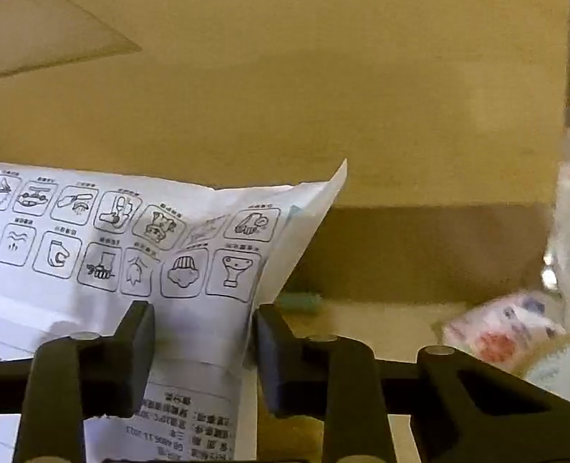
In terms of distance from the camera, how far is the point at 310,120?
32.2 cm

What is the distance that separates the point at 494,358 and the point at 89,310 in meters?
0.265

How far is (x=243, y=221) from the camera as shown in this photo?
16.0 cm

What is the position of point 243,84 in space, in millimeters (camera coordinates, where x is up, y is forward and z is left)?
(87, 316, 23)

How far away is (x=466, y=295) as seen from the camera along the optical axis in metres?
0.381

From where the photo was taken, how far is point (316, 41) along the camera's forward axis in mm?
290

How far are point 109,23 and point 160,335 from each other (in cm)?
23.7

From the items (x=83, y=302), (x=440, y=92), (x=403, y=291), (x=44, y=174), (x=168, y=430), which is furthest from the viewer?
(x=403, y=291)

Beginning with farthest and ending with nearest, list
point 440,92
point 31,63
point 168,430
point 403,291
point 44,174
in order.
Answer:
point 403,291 > point 31,63 > point 440,92 > point 44,174 > point 168,430

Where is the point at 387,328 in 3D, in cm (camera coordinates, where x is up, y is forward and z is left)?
(-7.1, 39.1, -7.7)

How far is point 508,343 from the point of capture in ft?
1.093

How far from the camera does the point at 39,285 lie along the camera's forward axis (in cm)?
17.2

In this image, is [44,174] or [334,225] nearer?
[44,174]

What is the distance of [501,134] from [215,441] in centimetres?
24.3

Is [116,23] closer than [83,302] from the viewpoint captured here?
No

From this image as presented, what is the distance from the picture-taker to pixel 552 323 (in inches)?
13.01

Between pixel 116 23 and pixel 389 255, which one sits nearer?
pixel 116 23

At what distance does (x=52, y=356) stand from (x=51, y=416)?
21mm

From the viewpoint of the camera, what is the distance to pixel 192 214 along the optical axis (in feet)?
0.575

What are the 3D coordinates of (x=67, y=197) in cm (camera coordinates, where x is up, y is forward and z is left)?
(1.3, 19.9, 8.4)

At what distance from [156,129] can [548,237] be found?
274 mm

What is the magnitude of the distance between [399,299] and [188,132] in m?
0.195

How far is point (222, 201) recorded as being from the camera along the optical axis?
0.581ft
